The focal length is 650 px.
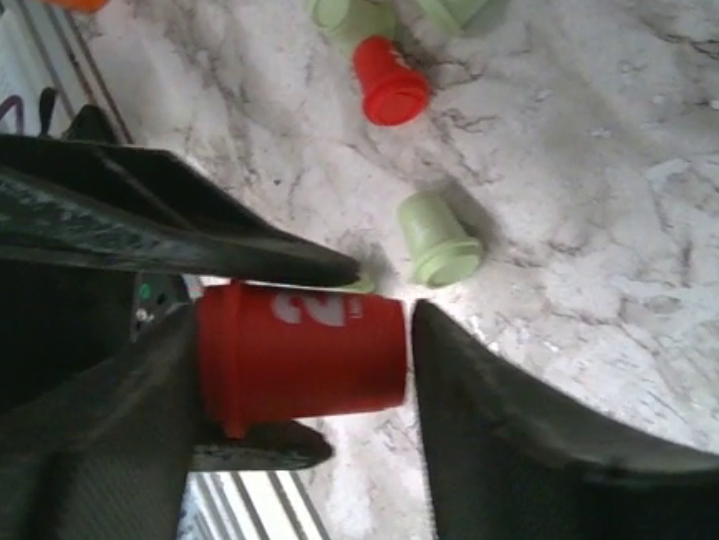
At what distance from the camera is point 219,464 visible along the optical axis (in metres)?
0.145

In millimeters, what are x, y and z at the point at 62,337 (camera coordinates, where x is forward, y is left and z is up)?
(172, 81, -18)

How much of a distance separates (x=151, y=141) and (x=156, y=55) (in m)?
0.066

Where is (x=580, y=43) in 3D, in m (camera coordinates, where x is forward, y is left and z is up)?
(0.305, -0.103, 0.106)

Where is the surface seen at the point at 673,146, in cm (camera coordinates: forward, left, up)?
(28.4, -13.4, 5.3)

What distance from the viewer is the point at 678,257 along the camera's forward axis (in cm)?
28.3

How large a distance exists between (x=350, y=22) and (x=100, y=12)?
29.6 centimetres

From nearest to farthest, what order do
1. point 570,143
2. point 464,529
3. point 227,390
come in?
point 464,529 → point 227,390 → point 570,143

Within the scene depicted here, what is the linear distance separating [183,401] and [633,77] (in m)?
0.262

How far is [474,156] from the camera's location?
334 millimetres

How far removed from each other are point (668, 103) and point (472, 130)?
9.0cm

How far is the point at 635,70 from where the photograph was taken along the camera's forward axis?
0.959 ft

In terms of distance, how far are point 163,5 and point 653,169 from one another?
1.207ft

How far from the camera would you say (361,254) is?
372mm

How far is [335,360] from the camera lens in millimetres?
133

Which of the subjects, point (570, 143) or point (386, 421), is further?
point (386, 421)

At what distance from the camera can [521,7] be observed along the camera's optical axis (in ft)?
1.054

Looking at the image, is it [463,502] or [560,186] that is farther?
[560,186]

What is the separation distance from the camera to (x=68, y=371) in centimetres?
17.6

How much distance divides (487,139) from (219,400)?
0.786 feet

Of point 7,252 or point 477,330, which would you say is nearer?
point 7,252

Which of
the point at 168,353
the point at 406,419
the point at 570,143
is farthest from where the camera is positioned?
the point at 406,419

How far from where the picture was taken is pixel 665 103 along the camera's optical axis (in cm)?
28.6
